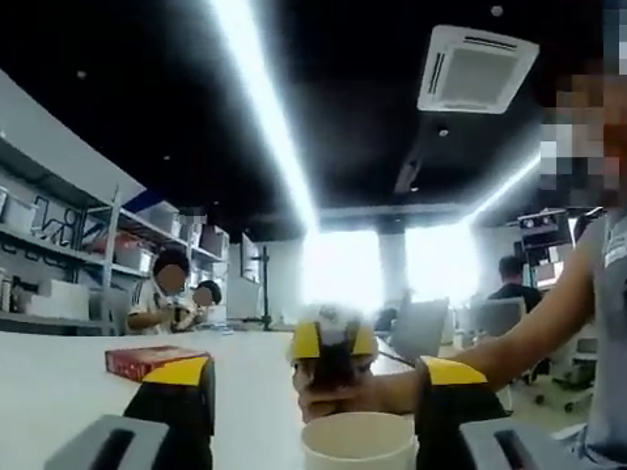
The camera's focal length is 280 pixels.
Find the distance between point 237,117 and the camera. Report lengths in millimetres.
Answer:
The camera is 2643 millimetres from point 237,117.
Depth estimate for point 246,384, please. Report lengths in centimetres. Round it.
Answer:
Its depth is about 54 centimetres.
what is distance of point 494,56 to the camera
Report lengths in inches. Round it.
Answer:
About 57 inches.
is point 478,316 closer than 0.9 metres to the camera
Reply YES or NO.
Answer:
NO
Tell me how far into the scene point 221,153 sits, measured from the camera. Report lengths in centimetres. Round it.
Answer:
325 centimetres or so.
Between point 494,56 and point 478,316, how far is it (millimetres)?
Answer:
About 1965 millimetres, straight-line.
